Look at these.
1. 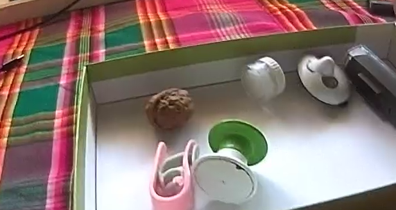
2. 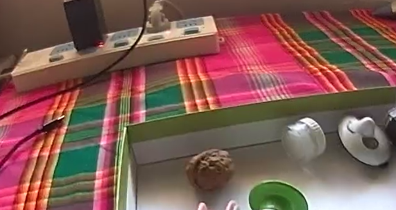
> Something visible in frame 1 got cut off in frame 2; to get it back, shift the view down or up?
Down
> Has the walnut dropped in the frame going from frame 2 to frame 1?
No
